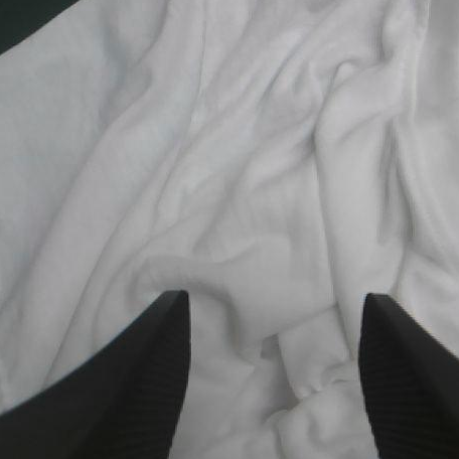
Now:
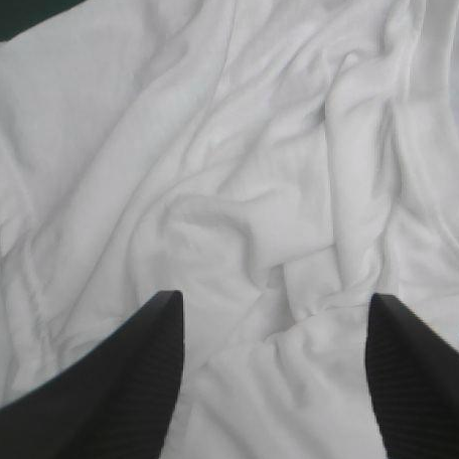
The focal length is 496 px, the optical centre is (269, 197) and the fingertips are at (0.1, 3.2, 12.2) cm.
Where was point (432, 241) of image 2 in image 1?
[457, 291]
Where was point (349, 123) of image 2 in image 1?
[345, 152]
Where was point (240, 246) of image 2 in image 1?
[222, 317]
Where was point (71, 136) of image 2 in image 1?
[34, 189]
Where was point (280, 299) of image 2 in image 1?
[277, 373]
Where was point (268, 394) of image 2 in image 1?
out of view
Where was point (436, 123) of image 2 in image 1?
[450, 144]
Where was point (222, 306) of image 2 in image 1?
[206, 393]
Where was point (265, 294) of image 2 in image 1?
[259, 367]
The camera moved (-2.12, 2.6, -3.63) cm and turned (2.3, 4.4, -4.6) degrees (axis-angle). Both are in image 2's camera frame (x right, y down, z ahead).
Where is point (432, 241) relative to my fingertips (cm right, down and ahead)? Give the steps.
Same point in image 1: (457, 291)
Lens distortion: small
Without the rotation = (457, 291) rotated by (-2.3, -4.4, 4.6) degrees = (407, 322)
Disparity in y = 322 − 241 = 81 px
Pixels from centre = 322 − 197 = 125 px
Depth = (focal length × move down − pixels from centre × move ahead) / disparity = (496 × 2.6 − 125 × (-3.63)) / 81 = (1289.6 − (-453.75)) / 81 = 1743.35 / 81 = 21.5 cm
Right of the camera = (x − centre x) × depth / focal length = (432 − 269) × 21.5 / 496 = 7.1 cm
Down from the camera = (y − centre y) × depth / focal length = (241 − 197) × 21.5 / 496 = 1.9 cm
From the fingertips = (right, down, depth) − fingertips = (7.1, 1.9, 21.5) − (0.1, 3.2, 12.2) = (7.0, -1.3, 9.3) cm
Between the fingers? no
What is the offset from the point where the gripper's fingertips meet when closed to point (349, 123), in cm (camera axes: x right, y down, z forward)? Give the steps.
Same point in image 1: (345, 152)
Lens distortion: small
Without the rotation = (345, 152) rotated by (-2.3, -4.4, 4.6) degrees = (309, 177)
Disparity in y = 177 − 123 = 54 px
Pixels from centre = 177 − 197 = -20 px
Depth = (focal length × move down − pixels from centre × move ahead) / disparity = (496 × 2.6 − (-20) × (-3.63)) / 54 = (1289.6 − 72.6) / 54 = 1217 / 54 = 22.5 cm
Right of the camera = (x − centre x) × depth / focal length = (349 − 269) × 22.5 / 496 = 3.6 cm
Down from the camera = (y − centre y) × depth / focal length = (123 − 197) × 22.5 / 496 = -3.4 cm
From the fingertips = (right, down, depth) − fingertips = (3.6, -3.4, 22.5) − (0.1, 3.2, 12.2) = (3.5, -6.6, 10.3) cm
Between the fingers? no
